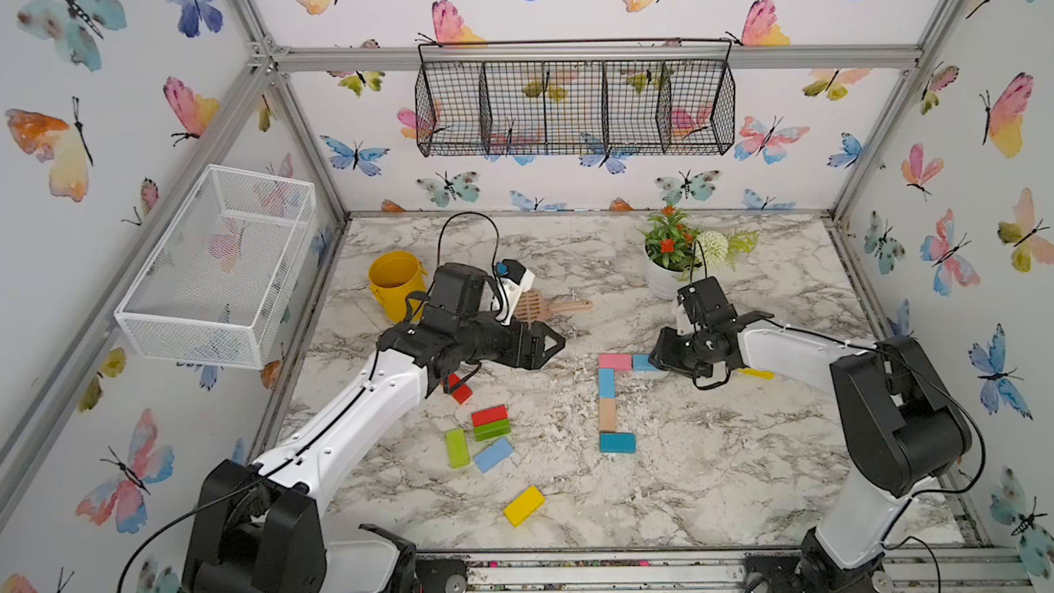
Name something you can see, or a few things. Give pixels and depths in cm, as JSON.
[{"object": "pink building block", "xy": [621, 362], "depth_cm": 97.9}, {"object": "teal building block", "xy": [610, 443], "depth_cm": 89.6}, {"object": "natural wood building block", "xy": [608, 408], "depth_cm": 92.3}, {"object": "yellow long building block", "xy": [521, 509], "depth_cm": 82.4}, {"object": "green flat building block", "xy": [494, 429], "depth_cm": 88.7}, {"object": "pale blue building block", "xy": [496, 453], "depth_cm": 88.0}]
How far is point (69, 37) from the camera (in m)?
0.62
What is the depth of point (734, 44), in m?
0.94
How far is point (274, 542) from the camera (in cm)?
40.1
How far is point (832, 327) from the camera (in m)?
1.04
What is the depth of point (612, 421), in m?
0.92
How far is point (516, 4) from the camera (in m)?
0.91
